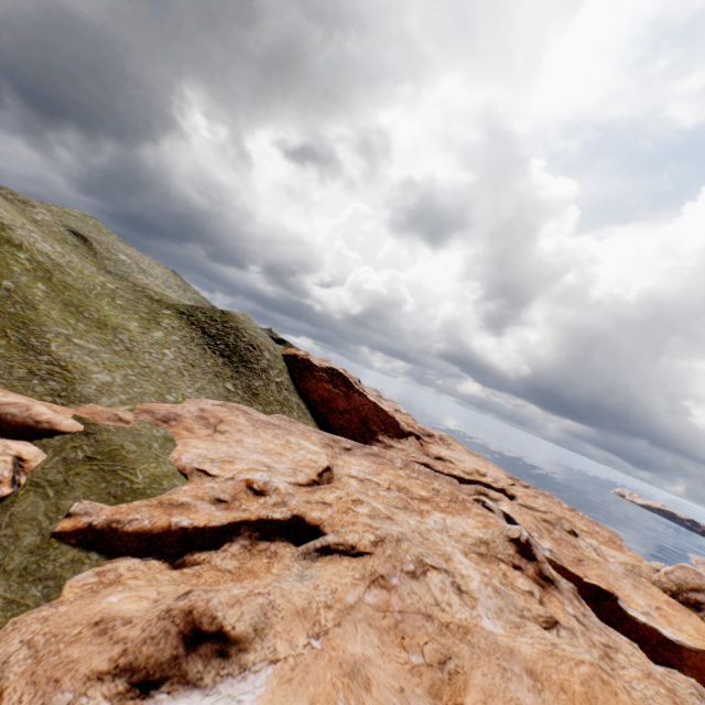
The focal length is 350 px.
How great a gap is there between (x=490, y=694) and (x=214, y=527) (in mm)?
14915

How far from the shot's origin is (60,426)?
2055cm

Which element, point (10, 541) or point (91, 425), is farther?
point (91, 425)

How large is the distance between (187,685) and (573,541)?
5105cm

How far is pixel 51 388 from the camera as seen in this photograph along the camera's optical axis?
2309 cm

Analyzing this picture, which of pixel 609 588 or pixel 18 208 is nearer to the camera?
pixel 609 588

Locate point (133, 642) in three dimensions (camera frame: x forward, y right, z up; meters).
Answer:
(11.41, -7.08, -9.40)

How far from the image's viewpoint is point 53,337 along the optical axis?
27.7 metres

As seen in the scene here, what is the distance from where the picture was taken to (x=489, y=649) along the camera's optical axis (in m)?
17.6

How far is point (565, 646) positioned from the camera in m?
19.5

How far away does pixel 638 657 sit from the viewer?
2684 centimetres

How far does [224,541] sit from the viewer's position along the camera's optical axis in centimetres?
1866

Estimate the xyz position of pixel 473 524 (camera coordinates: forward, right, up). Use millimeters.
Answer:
(34531, 11816, -16888)

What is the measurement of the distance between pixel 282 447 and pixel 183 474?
9819 mm

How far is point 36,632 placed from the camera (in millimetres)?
11961

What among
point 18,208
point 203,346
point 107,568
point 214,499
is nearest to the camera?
point 107,568

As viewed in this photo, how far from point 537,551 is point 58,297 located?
1952 inches

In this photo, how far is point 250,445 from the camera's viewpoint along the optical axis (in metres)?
29.8

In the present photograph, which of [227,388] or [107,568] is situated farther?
[227,388]

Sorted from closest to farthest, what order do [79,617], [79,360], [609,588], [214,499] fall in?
[79,617], [214,499], [79,360], [609,588]

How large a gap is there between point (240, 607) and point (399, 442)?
4725cm

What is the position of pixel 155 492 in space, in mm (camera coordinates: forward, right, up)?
(20516, -11444, -8174)

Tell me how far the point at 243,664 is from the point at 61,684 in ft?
16.9
